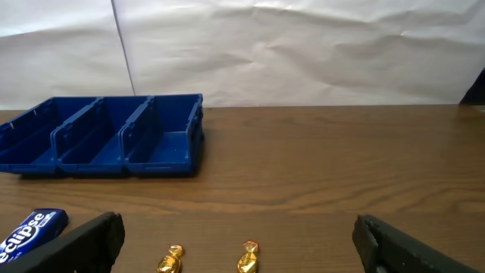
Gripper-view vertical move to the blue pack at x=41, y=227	Down
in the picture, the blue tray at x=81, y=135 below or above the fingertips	Above
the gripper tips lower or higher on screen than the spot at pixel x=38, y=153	Lower
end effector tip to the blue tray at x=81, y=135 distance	408 millimeters
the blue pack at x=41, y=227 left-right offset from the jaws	228 millimeters to the left
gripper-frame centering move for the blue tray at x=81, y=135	270 millimeters to the left, then 115 millimeters down
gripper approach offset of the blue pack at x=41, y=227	120 millimeters
